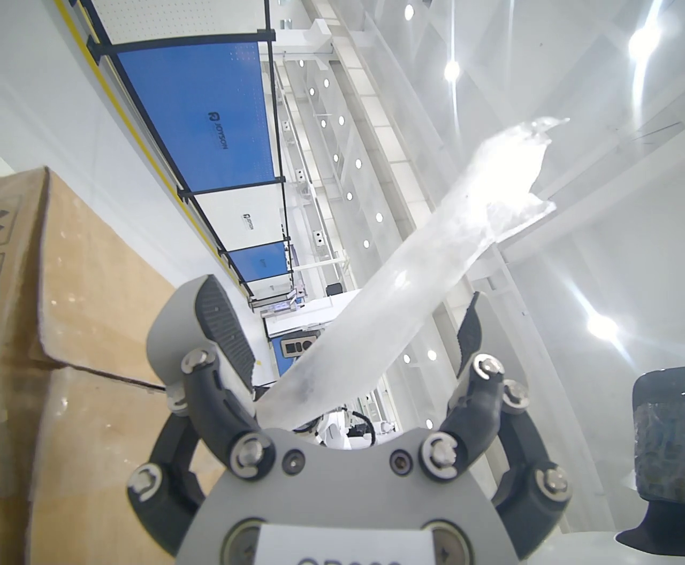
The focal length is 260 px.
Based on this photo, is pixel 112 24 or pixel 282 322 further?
pixel 282 322

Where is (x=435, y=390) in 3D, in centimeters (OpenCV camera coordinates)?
(196.0, 248.8, 580.3)

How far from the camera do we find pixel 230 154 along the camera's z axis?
2485 mm

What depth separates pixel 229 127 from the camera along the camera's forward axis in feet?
7.291

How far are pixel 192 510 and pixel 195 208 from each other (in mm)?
3660

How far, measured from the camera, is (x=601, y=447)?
3.674m

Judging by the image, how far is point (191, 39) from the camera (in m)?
1.570

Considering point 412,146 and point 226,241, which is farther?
point 412,146

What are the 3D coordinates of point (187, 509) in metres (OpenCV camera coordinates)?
(-0.043, 0.059, 0.062)

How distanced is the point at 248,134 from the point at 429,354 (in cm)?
554.5

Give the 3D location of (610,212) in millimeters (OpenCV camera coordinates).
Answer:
(3390, -916, 3103)

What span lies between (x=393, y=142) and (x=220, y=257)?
4.564m

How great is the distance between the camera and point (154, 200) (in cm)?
209.5

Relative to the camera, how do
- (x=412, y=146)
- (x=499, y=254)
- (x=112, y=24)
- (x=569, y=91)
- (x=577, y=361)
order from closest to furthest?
(x=112, y=24)
(x=569, y=91)
(x=577, y=361)
(x=499, y=254)
(x=412, y=146)

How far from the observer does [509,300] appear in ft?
15.672

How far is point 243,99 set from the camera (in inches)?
80.04

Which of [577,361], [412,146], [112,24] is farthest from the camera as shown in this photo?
[412,146]

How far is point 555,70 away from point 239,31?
392.0 cm

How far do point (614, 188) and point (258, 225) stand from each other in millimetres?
4720

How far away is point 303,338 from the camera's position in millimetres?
422

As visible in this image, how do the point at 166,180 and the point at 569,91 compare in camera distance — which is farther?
the point at 569,91

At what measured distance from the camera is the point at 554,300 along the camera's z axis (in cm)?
408.8

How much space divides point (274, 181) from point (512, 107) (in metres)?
3.760
